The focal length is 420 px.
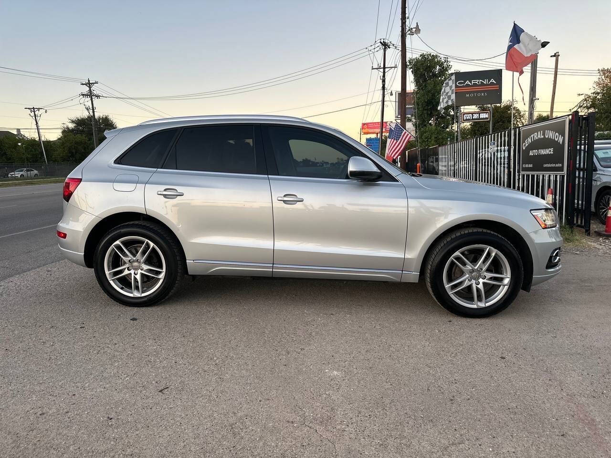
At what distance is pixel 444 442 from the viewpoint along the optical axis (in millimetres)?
2205

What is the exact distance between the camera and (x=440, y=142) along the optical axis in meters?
50.5

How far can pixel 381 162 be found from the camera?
396cm

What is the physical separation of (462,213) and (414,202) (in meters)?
0.44

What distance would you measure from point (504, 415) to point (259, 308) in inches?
93.3

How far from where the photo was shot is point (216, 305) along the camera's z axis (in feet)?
13.9

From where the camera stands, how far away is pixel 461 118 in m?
28.6

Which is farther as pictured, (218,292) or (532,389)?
(218,292)

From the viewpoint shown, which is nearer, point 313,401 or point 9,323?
point 313,401

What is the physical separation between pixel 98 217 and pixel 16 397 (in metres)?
1.85

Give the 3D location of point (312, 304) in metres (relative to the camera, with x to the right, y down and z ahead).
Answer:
(0.07, 0.76, 4.29)

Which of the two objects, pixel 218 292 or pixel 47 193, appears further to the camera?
pixel 47 193

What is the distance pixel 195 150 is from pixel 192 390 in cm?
233

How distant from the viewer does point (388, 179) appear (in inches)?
153

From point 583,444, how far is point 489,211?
2065 millimetres

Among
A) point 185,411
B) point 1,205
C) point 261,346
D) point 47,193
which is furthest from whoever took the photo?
point 47,193

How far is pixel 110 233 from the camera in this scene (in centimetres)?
404

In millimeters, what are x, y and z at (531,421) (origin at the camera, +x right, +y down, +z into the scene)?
(1260, 1077, 2365)

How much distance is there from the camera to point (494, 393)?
2650 millimetres

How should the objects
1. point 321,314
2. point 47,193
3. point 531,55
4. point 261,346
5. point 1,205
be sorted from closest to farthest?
point 261,346 → point 321,314 → point 531,55 → point 1,205 → point 47,193

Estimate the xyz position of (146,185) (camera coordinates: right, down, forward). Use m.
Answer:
(-1.50, -0.41, 4.01)

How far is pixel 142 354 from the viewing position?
317 centimetres

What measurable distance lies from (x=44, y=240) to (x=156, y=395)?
654 cm
